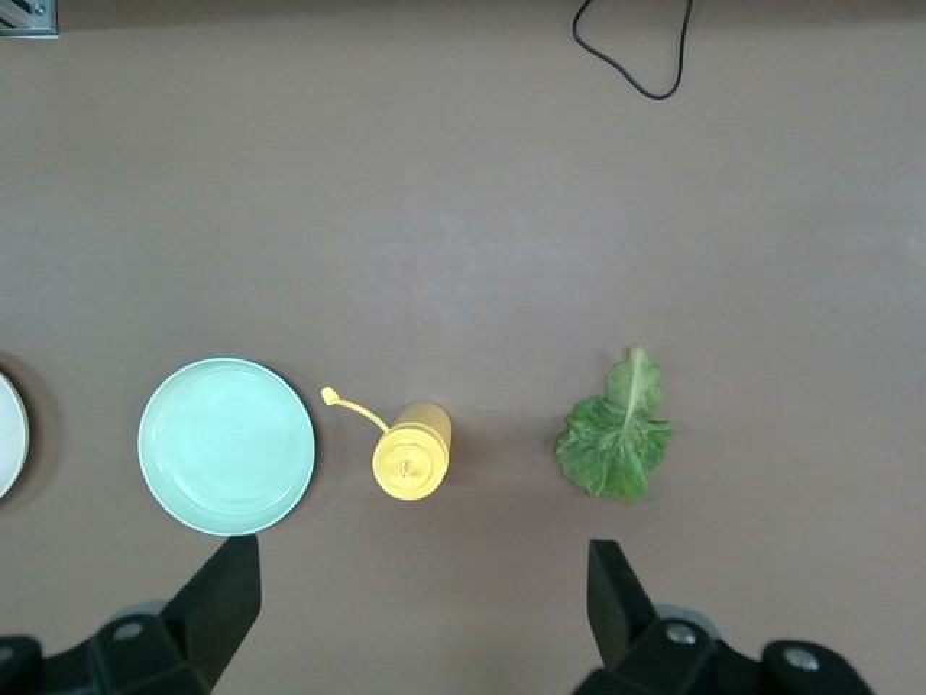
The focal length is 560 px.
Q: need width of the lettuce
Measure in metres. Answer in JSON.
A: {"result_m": 0.106}
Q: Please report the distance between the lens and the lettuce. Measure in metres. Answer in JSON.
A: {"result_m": 0.606}
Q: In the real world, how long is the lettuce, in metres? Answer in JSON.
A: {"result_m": 0.160}
